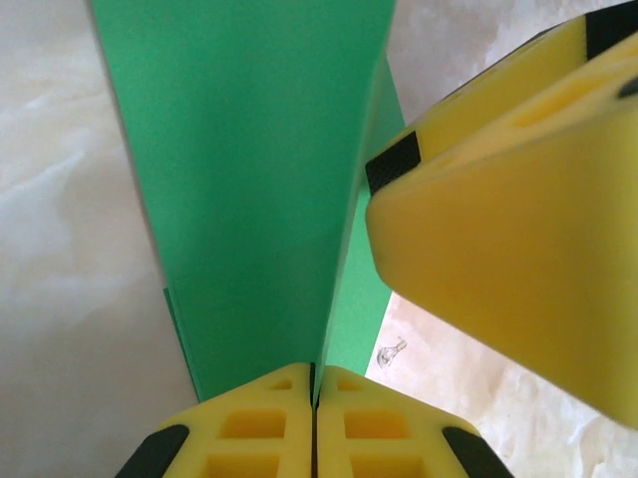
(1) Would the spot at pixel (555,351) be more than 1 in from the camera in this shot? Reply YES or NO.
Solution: YES
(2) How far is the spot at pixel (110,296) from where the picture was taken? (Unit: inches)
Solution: Around 3.3 in.
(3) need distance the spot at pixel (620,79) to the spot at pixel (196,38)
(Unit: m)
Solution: It's about 0.090 m.
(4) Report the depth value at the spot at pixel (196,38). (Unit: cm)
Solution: That's 9.8 cm.
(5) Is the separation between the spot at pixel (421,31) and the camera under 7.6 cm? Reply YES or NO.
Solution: NO
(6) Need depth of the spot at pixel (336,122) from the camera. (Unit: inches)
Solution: That's 4.8 in.
